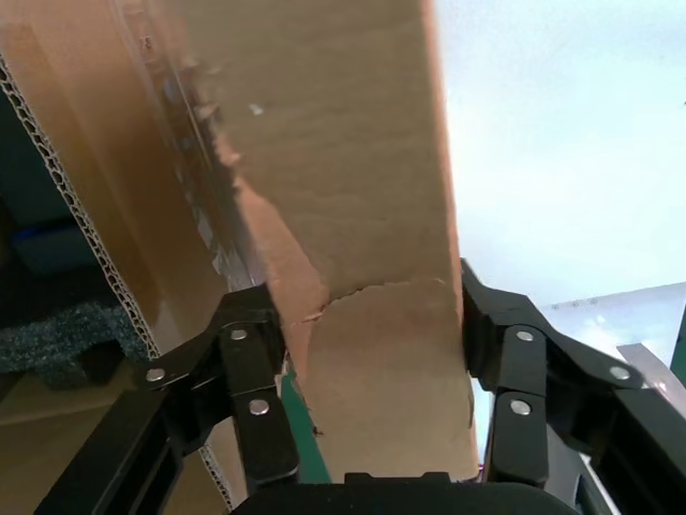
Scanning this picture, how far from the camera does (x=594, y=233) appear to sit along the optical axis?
16.68 inches

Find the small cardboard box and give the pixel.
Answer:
(372, 268)

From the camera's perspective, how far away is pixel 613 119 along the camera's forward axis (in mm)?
364

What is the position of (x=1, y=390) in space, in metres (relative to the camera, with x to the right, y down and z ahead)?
(-0.319, 0.124, 0.424)

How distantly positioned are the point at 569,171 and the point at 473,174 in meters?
0.080

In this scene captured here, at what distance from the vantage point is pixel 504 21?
32.1cm

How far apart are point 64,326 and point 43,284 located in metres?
0.072

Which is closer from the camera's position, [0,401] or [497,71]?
[497,71]

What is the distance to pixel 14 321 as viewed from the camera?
1.192 ft

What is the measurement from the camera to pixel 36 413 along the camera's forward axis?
1.316ft

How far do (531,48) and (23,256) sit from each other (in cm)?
44.8

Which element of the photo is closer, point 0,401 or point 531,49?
point 531,49

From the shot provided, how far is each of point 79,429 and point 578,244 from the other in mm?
464

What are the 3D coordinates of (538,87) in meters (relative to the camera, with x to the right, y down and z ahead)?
(0.145, -0.126, 0.348)

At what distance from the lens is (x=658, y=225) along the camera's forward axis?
0.422 metres

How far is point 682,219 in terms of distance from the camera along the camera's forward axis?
0.419m

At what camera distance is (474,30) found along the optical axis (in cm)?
32.4
